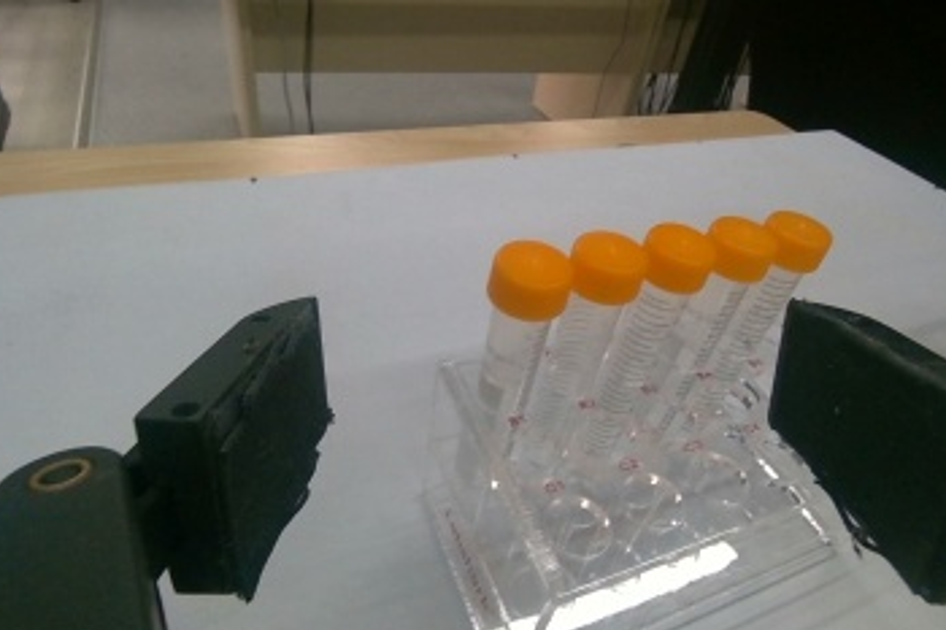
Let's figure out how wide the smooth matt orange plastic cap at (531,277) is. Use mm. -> 20 mm
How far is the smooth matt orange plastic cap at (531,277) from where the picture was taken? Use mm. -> 145 mm
